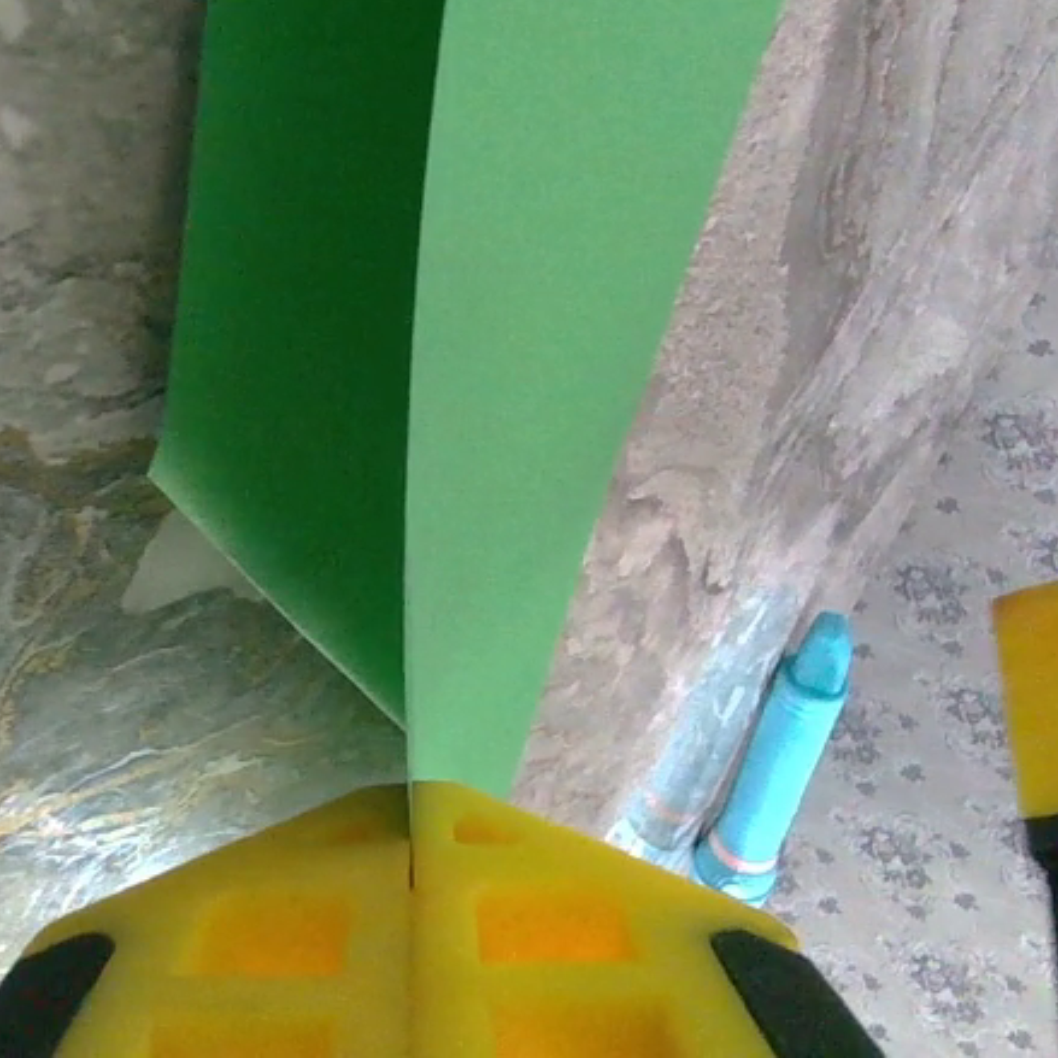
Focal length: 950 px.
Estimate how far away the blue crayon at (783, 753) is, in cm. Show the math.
Actual size ~ 3.3 cm
Edge pixels: (751, 738), (814, 767)
Apparent size = sqrt((814 - 751)**2 + (767 - 738)**2) = 69 px
Distance = focal length * actual size / apparent size = 950 * 3.3 / 69 = 45.4 cm
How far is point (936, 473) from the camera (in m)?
0.62
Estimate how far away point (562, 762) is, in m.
0.24
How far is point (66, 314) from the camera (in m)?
0.07
